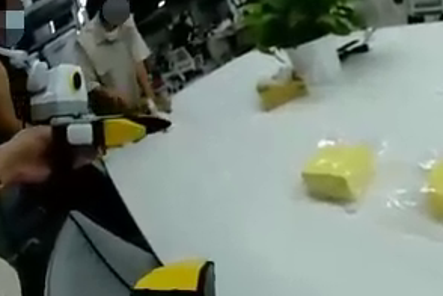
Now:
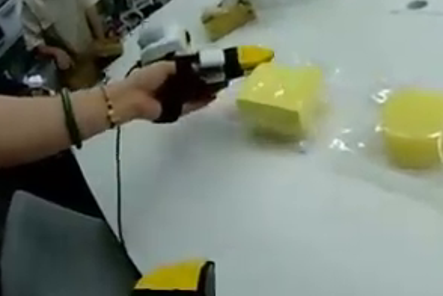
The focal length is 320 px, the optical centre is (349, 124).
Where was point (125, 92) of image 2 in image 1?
moved
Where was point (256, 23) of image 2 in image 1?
[308, 98]
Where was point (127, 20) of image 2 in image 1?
[168, 81]
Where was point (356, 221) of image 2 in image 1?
[405, 266]
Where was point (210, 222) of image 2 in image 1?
[266, 265]
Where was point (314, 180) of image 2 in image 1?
[367, 233]
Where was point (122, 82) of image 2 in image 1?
moved
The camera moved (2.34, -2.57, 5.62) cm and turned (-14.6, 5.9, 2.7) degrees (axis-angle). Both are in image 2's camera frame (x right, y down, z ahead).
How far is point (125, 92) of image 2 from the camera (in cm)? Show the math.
Match in image 1: it moved, so can't triangulate
Estimated depth: about 32.2 cm
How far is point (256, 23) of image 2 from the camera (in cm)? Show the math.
Match in image 1: (308, 98)
Lens distortion: too large to triangulate
Estimated depth: about 73.5 cm
